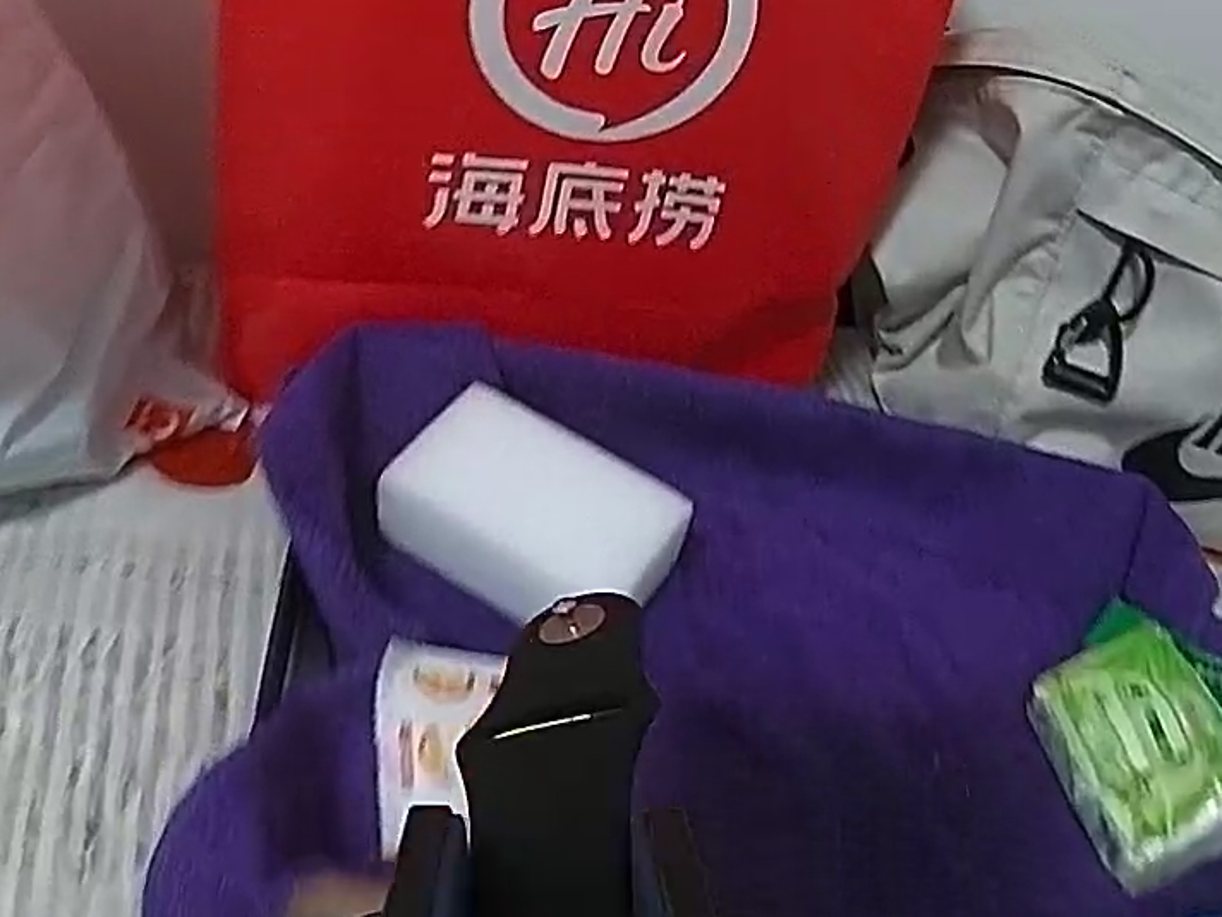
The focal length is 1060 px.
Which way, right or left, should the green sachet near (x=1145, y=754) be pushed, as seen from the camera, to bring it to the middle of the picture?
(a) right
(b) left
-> (b)
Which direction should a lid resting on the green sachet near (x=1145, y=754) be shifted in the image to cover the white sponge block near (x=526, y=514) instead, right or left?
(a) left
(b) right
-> (a)
